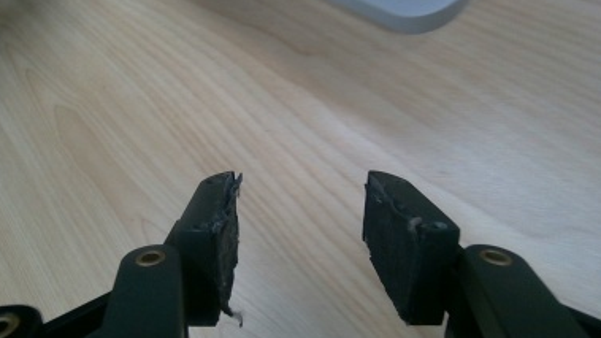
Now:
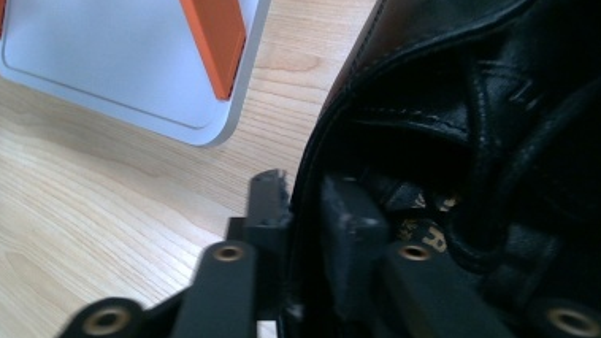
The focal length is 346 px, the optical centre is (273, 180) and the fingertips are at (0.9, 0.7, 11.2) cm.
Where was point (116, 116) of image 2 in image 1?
out of view
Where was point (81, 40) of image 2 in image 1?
out of view
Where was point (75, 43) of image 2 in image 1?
out of view
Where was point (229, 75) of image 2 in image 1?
out of view
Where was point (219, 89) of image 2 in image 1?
out of view
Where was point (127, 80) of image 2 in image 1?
out of view
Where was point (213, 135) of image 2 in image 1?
[424, 11]
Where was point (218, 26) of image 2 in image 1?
out of view
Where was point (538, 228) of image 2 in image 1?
out of view
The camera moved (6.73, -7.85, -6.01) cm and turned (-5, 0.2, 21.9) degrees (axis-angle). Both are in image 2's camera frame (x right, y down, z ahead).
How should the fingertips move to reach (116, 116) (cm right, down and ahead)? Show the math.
In image 1: out of view, so can't triangulate
Depth by eye ≈ 23.1 cm
Right of the camera = (x − centre x) × depth ÷ focal length = (116 − 273) × 23.1 ÷ 346 = -10.5 cm
Down from the camera = (y − centre y) × depth ÷ focal length = (116 − 180) × 23.1 ÷ 346 = -4.3 cm
Offset = (right, down, depth) − fingertips = (-10.5, -4.3, 23.1) − (0.9, 0.7, 11.2) = (-11.4, -5.0, 11.9) cm
Would closing now pinch that exact spot? no
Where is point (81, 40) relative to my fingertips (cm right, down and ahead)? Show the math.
In image 1: out of view, so can't triangulate
Depth by eye ≈ 24.7 cm
Right of the camera = (x − centre x) × depth ÷ focal length = (81 − 273) × 24.7 ÷ 346 = -13.7 cm
Down from the camera = (y − centre y) × depth ÷ focal length = (40 − 180) × 24.7 ÷ 346 = -10.0 cm
Offset = (right, down, depth) − fingertips = (-13.7, -10.0, 24.7) − (0.9, 0.7, 11.2) = (-14.6, -10.7, 13.5) cm
Would closing now pinch that exact spot? no
